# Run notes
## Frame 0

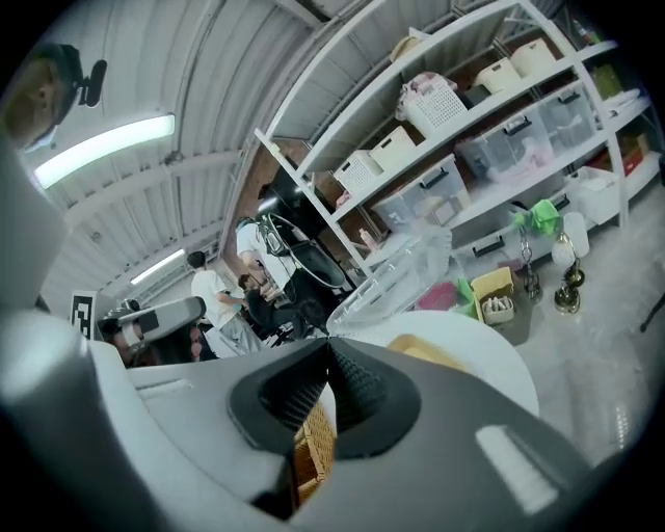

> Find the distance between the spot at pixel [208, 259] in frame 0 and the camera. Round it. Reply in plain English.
The distance between the lens and the spot at pixel [208, 259] in frame 0 is 450 cm.
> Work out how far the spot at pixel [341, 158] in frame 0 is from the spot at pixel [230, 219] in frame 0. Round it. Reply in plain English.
The vector from the spot at pixel [341, 158] in frame 0 to the spot at pixel [230, 219] in frame 0 has a length of 297 cm.
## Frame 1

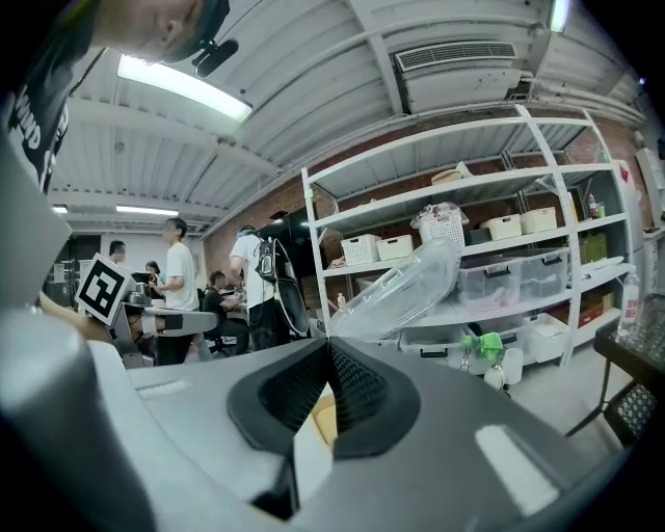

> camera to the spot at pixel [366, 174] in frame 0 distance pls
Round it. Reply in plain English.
The distance from the camera to the spot at pixel [366, 174] in frame 0 is 90 cm.
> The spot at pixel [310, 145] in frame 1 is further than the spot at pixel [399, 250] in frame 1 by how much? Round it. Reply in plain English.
The camera's distance to the spot at pixel [310, 145] in frame 1 is greater than its distance to the spot at pixel [399, 250] in frame 1 by 102 cm.
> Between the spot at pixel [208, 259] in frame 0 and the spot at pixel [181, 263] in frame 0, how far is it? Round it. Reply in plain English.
The spot at pixel [208, 259] in frame 0 lies at a distance from the spot at pixel [181, 263] in frame 0 of about 100 cm.
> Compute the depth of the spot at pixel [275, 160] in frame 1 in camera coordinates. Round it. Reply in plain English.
The z-distance from the camera to the spot at pixel [275, 160] in frame 1 is 223 cm.
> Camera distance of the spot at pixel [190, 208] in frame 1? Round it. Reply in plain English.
The distance between the camera and the spot at pixel [190, 208] in frame 1 comes out to 287 cm.
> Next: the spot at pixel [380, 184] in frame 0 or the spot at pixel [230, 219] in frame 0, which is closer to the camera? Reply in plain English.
Of the two, the spot at pixel [380, 184] in frame 0 and the spot at pixel [230, 219] in frame 0, the one nearest the camera is the spot at pixel [380, 184] in frame 0.
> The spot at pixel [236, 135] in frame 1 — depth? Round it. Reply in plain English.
Relative to the camera, the spot at pixel [236, 135] in frame 1 sits at a depth of 153 cm.
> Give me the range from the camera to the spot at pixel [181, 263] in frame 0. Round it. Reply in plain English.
From the lens, the spot at pixel [181, 263] in frame 0 is about 354 cm away.
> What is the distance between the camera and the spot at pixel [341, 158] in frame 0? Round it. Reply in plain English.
Seen from the camera, the spot at pixel [341, 158] in frame 0 lies at a depth of 129 cm.
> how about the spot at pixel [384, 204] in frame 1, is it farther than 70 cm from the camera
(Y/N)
Y
